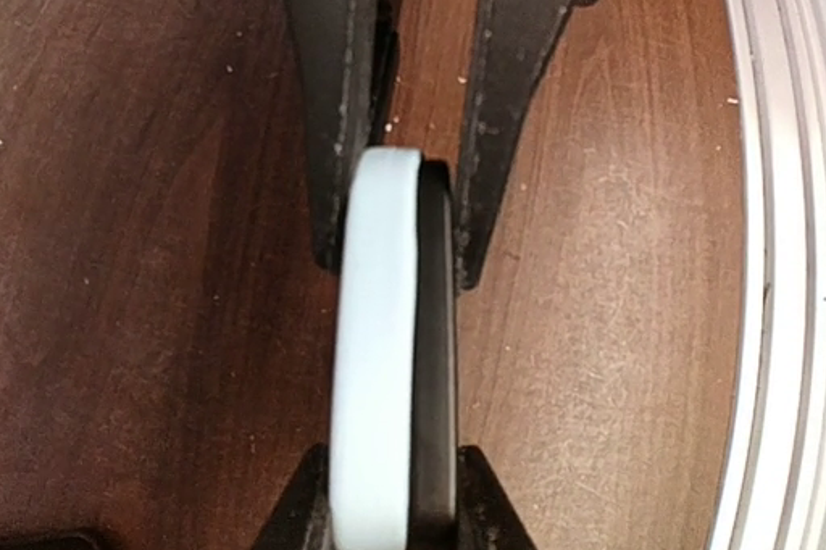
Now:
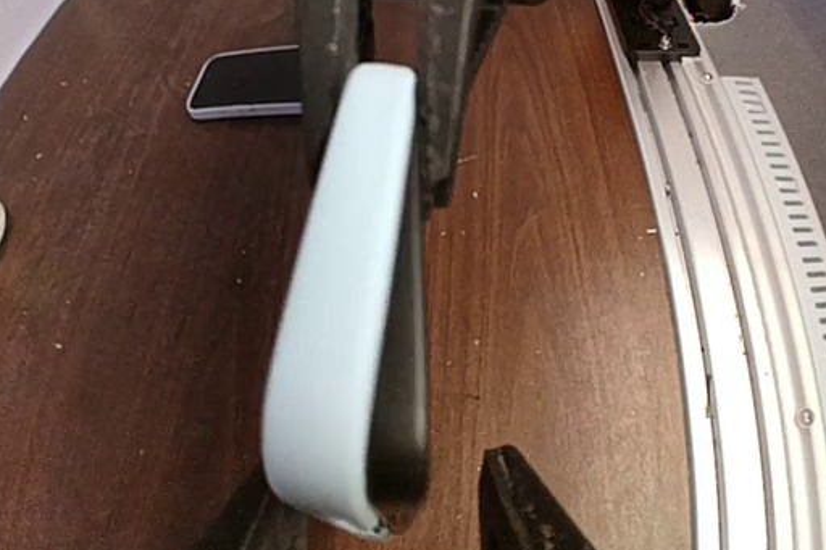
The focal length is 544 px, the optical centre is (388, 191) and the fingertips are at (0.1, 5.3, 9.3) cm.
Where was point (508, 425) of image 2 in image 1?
[550, 297]
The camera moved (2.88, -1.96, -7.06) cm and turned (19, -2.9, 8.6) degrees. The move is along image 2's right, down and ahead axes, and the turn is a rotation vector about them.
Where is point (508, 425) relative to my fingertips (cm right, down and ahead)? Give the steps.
Match in image 1: (550, 297)
Lens distortion: large, but it has little effect on this depth
Corrected for the turn = (550, 297) rotated by (-19, 2.9, -8.6) degrees = (634, 475)
Parallax in x = 634 − 508 = 126 px
Pixels from centre = 634 − 388 = 246 px
Depth = (focal length × move right − pixels from centre × move ahead) / parallax = (544 × 2.88 − 246 × (-7.06)) / 126 = (1566.72 − (-1736.76)) / 126 = 3303.48 / 126 = 26.2 cm
Right of the camera ≈ 6.3 cm
Down from the camera ≈ 12.3 cm
From the fingertips = (right, down, depth) − fingertips = (6.3, 12.3, 26.2) − (0.1, 5.3, 9.3) = (6.2, 7.0, 16.9) cm
Between the fingers? no
